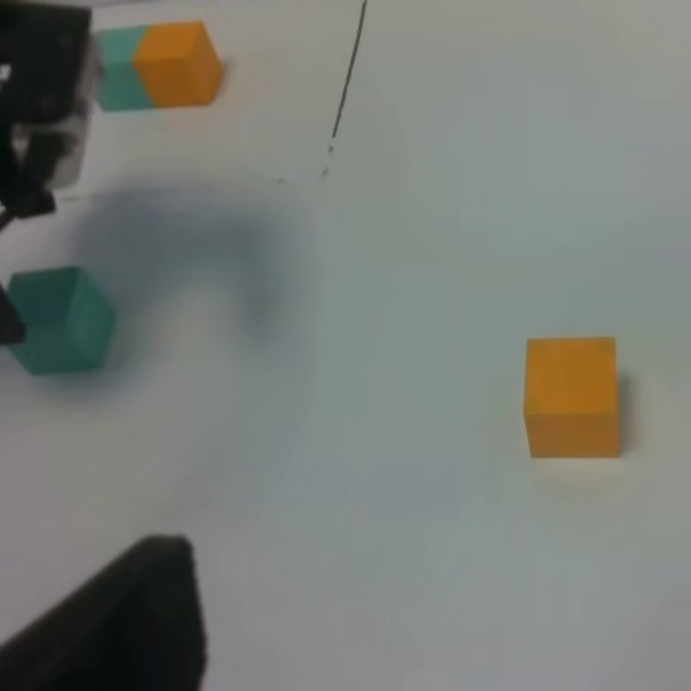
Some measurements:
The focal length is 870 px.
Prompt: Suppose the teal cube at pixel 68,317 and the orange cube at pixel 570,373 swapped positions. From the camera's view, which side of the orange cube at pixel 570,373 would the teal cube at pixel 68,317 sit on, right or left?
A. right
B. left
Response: A

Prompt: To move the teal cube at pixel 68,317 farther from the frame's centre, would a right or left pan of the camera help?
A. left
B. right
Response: B

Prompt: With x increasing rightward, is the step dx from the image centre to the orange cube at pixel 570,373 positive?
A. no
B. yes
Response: B

